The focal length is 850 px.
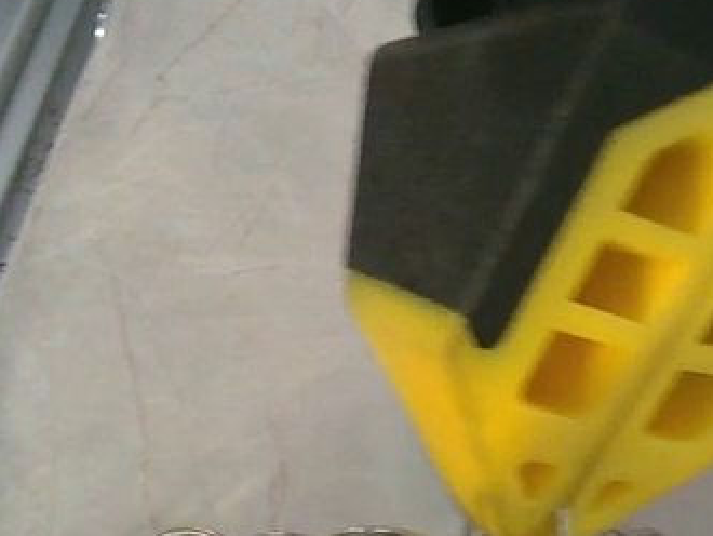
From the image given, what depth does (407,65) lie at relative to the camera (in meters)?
0.106

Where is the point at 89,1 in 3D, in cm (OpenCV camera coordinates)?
(-9.0, -9.0, 29.5)

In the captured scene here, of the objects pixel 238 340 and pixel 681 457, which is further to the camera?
pixel 238 340

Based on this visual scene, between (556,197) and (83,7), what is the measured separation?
25.3 cm

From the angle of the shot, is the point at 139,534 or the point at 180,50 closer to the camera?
the point at 139,534

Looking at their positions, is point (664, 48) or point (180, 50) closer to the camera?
point (664, 48)

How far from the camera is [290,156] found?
29.6cm

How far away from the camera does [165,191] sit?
0.275 metres

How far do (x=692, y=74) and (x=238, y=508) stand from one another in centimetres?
19.7

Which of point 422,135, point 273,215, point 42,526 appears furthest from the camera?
point 273,215

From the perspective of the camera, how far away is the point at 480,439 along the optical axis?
9.2cm

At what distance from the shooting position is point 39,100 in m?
0.274

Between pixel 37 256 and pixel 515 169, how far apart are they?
0.203 m

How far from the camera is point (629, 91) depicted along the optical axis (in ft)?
0.251

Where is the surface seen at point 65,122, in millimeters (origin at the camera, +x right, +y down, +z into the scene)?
(-91, -46, 274)

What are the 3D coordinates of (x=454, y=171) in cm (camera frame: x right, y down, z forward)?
(1.0, -1.0, 9.0)

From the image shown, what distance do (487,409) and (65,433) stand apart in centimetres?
17.5

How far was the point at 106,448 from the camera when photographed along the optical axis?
237mm

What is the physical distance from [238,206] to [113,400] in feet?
0.251

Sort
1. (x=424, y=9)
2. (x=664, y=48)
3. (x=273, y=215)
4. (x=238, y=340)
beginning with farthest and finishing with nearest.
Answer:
(x=273, y=215), (x=238, y=340), (x=424, y=9), (x=664, y=48)

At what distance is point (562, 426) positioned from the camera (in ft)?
0.306

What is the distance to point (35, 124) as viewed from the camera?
0.889 ft

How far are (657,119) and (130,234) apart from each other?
0.690ft
